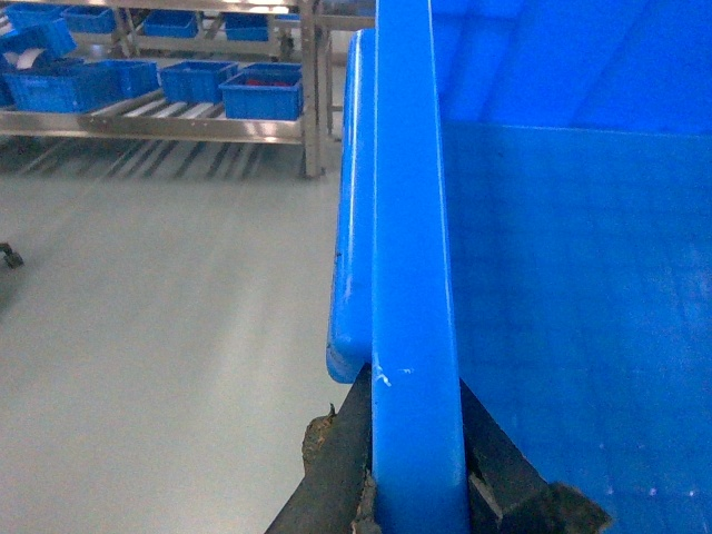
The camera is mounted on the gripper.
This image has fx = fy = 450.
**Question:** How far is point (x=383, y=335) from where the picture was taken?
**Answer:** About 8 cm.

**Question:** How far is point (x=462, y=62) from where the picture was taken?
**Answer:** About 26 cm.

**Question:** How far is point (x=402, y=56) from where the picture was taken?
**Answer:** About 11 cm.

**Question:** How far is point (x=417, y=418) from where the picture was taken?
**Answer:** About 7 cm.

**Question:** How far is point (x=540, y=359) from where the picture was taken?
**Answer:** About 25 cm.

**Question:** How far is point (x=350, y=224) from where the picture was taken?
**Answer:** About 11 cm.

